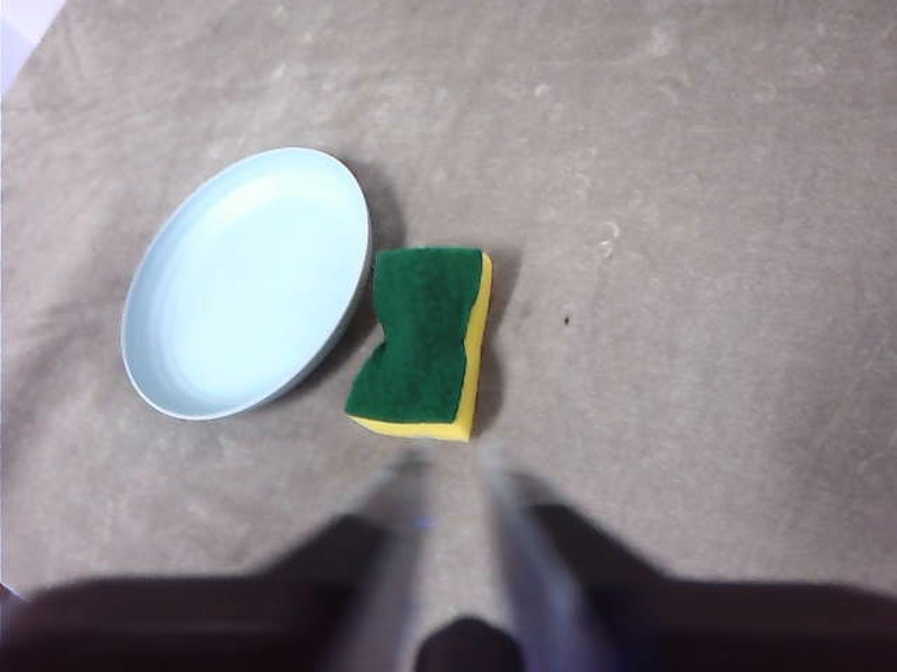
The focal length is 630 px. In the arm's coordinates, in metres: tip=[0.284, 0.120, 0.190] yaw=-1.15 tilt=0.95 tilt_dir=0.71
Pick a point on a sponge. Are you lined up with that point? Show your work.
Sponge: pixel (421, 338)
Going straight down, the gripper lands at: (607, 583)
Error right in the image ≈ -0.056 m
Error up in the image ≈ 0.091 m
Image right, in the arm's axes = (cos(yaw), sin(yaw)) = (cos(-1.15), sin(-1.15)) = (0.408, -0.913)
Image up, in the arm's axes = (-sin(yaw), cos(yaw)) = (0.913, 0.408)
Move = error right × image right + error up × image up = -0.056 × (0.408, -0.913) + 0.091 × (0.913, 0.408) = (0.060, 0.088) m
New position = tip + move = (0.284, 0.120) + (0.060, 0.088) = (0.344, 0.208) m
Distance to move = √(0.060² + 0.088²) = 0.107 m
Lined up (within 0.02 m)? 0.107 ≥ 0.02, so no
